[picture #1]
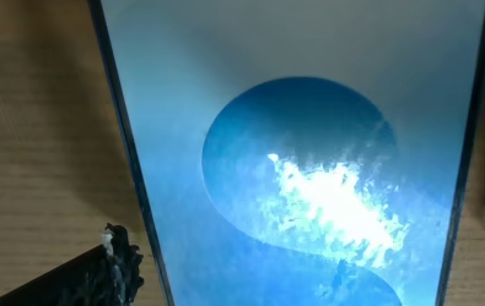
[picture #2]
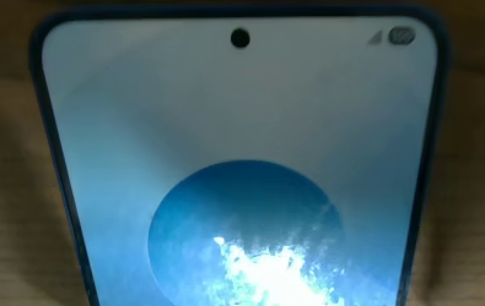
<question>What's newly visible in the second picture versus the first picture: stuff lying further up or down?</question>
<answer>up</answer>
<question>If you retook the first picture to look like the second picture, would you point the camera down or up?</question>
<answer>up</answer>
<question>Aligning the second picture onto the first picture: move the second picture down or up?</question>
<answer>up</answer>
